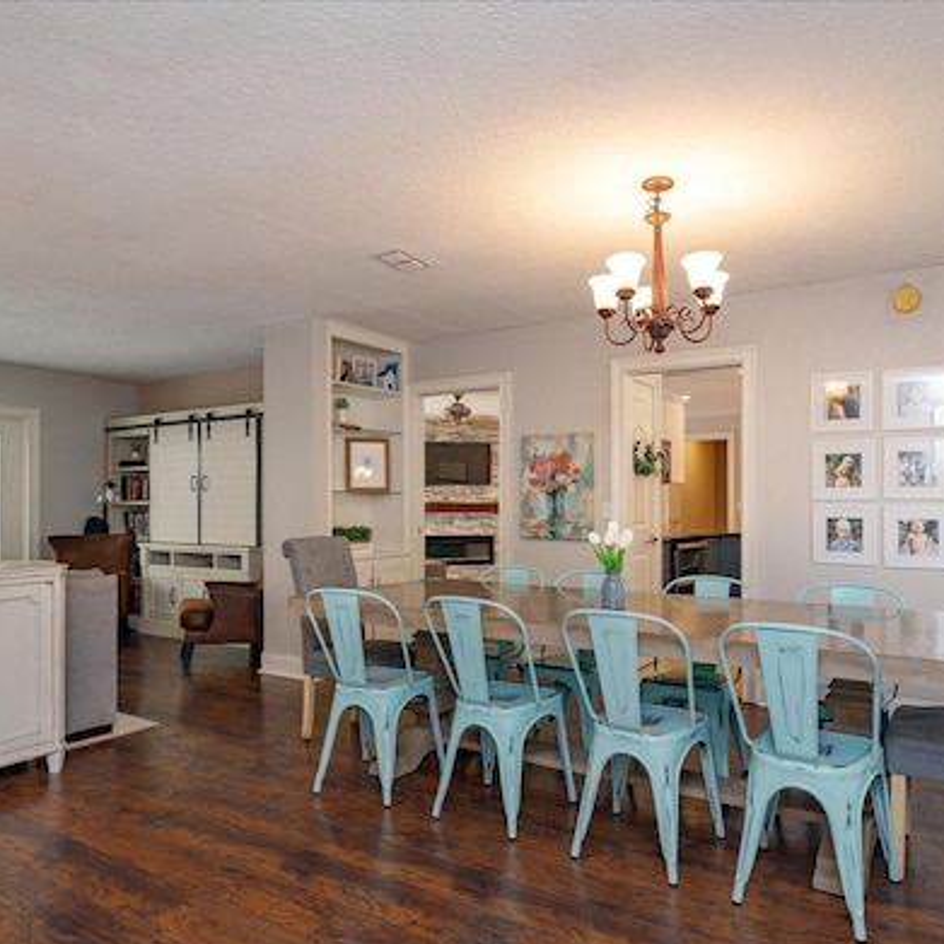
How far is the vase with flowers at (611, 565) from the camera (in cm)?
304.1
